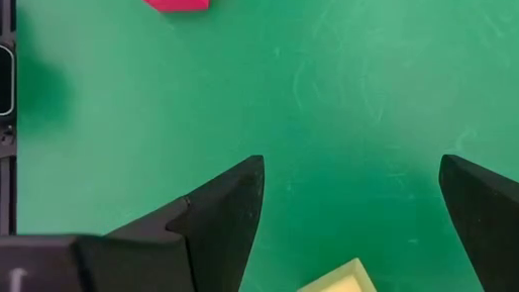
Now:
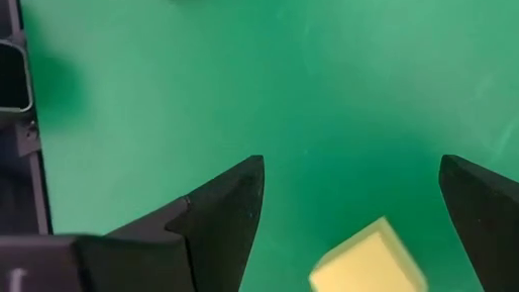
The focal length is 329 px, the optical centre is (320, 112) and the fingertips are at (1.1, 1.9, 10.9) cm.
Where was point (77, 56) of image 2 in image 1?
[67, 64]
